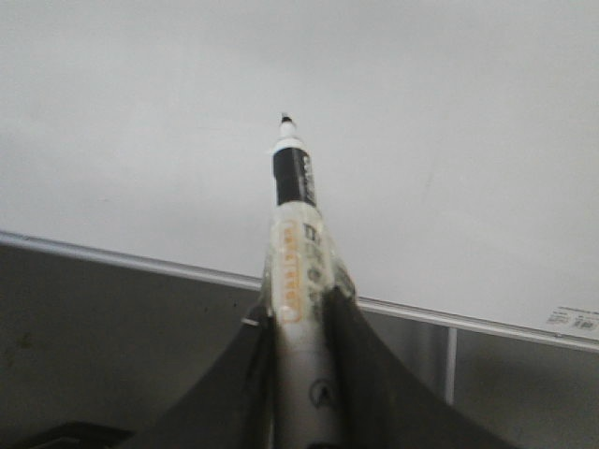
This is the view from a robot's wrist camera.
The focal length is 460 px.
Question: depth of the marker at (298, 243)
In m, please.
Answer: I'd estimate 0.118 metres.

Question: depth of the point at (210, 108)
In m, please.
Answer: I'd estimate 0.336 metres.

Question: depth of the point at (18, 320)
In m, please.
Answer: I'd estimate 1.082 metres.

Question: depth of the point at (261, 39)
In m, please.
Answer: I'd estimate 0.299 metres.

